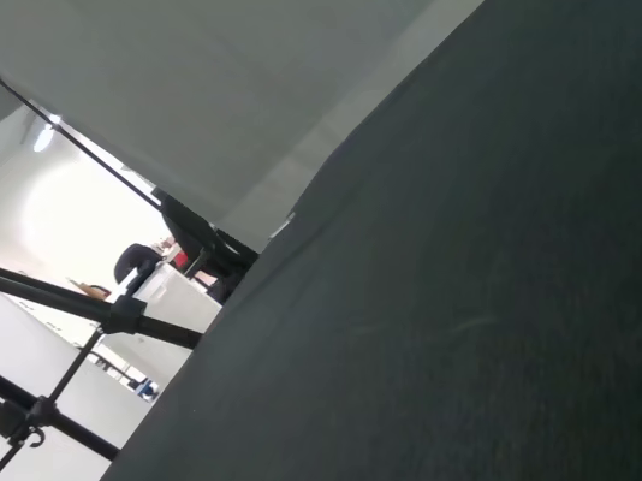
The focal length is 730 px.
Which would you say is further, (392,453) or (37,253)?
(37,253)

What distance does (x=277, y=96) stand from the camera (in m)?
1.66

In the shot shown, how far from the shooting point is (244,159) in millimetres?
1803

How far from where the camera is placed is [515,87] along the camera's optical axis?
38.9 cm

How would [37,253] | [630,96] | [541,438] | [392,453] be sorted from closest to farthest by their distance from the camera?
1. [541,438]
2. [392,453]
3. [630,96]
4. [37,253]

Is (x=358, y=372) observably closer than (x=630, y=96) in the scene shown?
No

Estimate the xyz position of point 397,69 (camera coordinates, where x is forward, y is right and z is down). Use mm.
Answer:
(1593, 165, -372)

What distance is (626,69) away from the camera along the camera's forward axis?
27.2cm

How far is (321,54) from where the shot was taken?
5.156 ft

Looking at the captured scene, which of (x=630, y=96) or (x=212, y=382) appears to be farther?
(x=212, y=382)

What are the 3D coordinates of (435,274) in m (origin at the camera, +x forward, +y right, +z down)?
(0.285, 0.045, 0.013)

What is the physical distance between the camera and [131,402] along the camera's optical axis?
2.27 metres

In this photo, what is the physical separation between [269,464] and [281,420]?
0.03 meters

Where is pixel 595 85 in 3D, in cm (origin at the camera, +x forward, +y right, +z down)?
(28.6, 10.6, -6.0)

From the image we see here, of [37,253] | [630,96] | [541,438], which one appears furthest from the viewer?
[37,253]

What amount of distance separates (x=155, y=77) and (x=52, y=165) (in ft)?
20.09

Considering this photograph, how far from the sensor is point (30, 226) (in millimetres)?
7080

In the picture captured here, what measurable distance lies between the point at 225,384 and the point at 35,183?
7343mm

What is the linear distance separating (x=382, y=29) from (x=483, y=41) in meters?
0.98

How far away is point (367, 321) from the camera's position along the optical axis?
1.037 ft

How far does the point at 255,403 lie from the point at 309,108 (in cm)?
133.4

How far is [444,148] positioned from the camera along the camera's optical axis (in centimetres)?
42.7

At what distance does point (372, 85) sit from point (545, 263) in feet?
4.76
